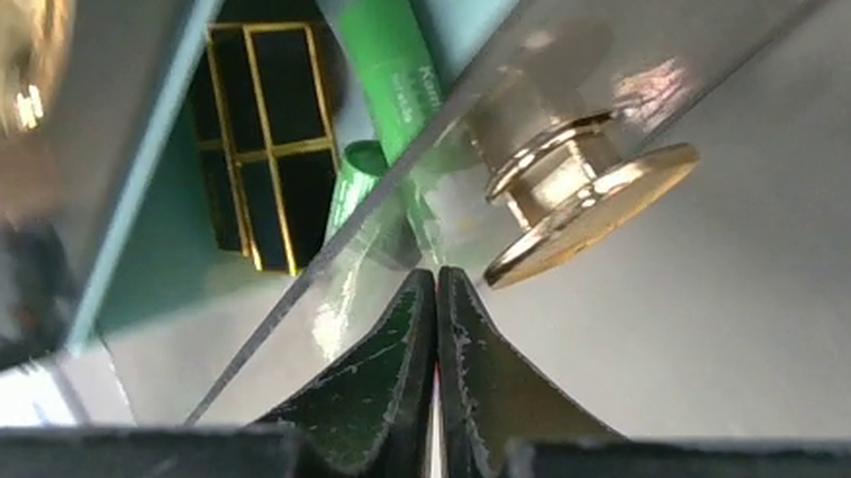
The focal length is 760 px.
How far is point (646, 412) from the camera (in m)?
0.178
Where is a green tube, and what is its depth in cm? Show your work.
Location: (381, 35)
Edge pixels: (362, 86), (431, 60)
Span in pixels = sqrt((431 - 362)**2 + (86 - 60)**2) = 74 px
Real span ~ 1.9 cm
Distance from the camera = focal length * real span / span in pixels = 760 * 1.9 / 74 = 19.5 cm
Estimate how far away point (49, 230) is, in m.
0.179
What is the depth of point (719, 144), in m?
0.150
